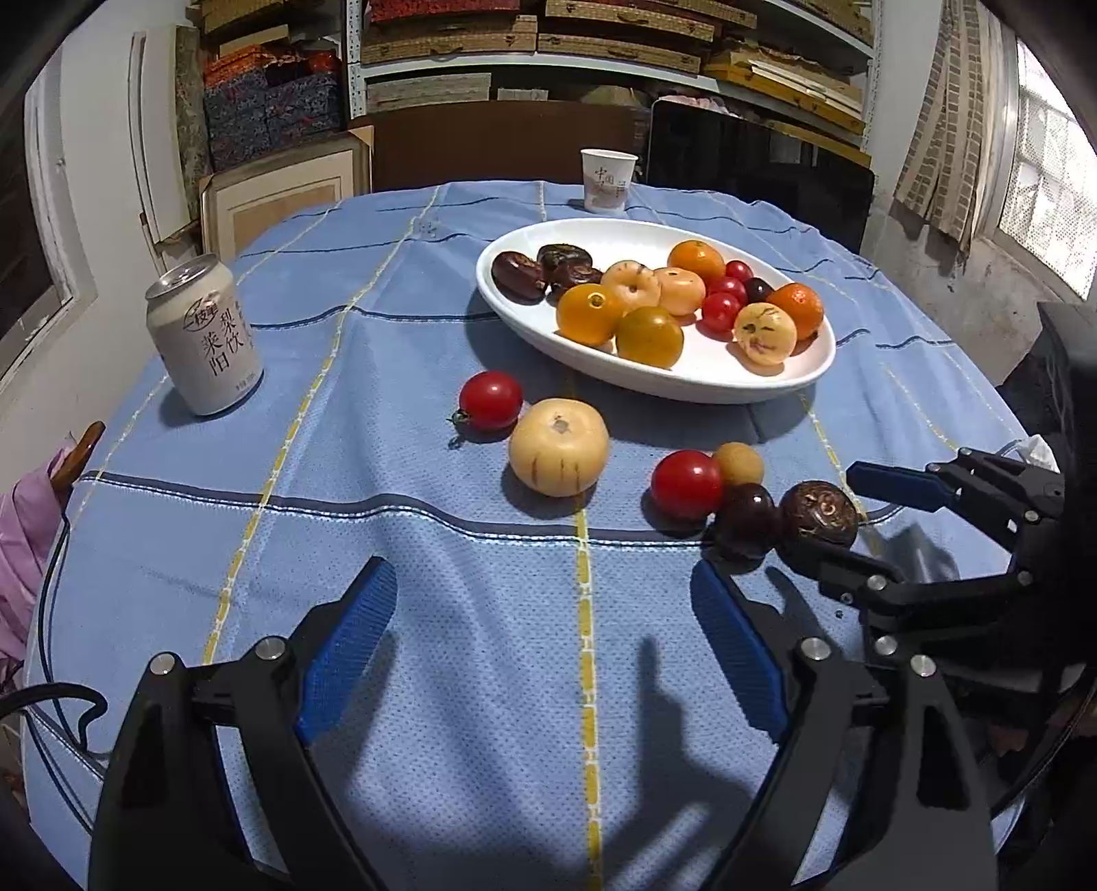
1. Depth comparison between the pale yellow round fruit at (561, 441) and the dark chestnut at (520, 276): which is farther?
The dark chestnut
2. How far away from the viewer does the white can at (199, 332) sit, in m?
0.170m
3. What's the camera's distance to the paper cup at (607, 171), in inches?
17.0in
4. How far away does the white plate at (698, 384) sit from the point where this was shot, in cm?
18.1cm
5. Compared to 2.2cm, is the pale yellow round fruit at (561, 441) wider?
Yes
